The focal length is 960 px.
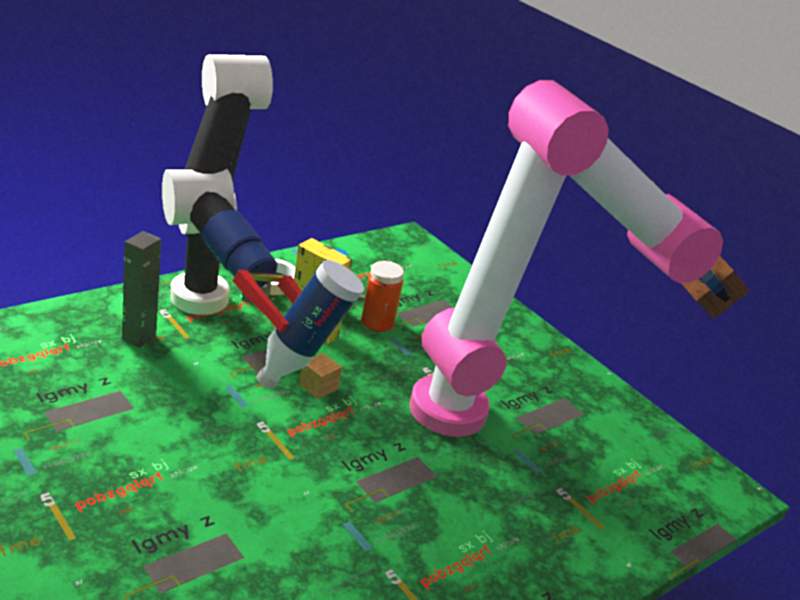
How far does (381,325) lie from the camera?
1.81 meters

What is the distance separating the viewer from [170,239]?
3.38 meters

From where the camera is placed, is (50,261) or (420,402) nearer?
(420,402)

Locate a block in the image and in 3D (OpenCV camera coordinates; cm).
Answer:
(714, 301), at (57.7, 0.3, 176.4)

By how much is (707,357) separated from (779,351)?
0.32m

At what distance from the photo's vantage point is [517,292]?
350.0cm

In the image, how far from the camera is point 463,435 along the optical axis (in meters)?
1.61

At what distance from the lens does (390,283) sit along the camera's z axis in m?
1.77

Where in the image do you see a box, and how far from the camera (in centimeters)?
(141, 288), 159.3 centimeters

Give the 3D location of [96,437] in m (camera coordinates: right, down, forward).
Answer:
(-0.460, 0.208, 1.457)

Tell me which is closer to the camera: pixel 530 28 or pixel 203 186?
pixel 203 186

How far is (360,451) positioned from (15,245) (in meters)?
2.08

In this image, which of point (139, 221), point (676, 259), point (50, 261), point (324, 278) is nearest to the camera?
point (324, 278)

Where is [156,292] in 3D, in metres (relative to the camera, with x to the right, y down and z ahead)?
(-0.415, -0.013, 1.640)

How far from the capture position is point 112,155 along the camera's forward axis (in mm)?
3839

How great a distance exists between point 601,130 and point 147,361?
32.92 inches

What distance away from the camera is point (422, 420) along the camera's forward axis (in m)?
1.61

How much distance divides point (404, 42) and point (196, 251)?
14.080 ft

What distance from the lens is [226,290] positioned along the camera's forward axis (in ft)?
5.88
